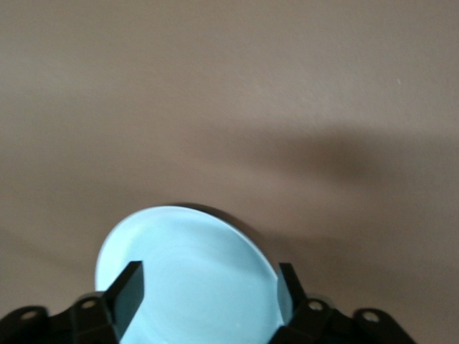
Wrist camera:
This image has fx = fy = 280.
### Is the arm lined up on the light-blue plate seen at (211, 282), give or take 0.8 in?
no

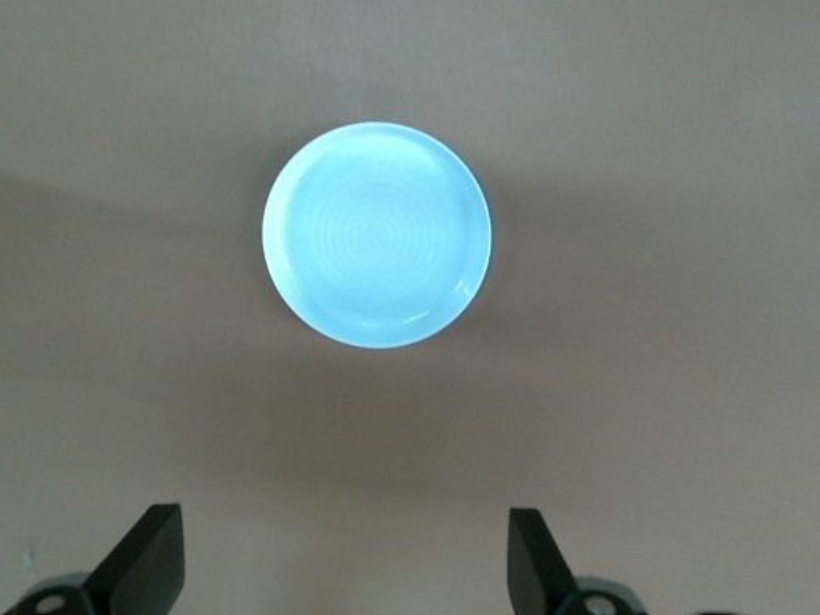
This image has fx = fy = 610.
### Is the arm lined up on the light-blue plate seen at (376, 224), give or take 1 in?
no

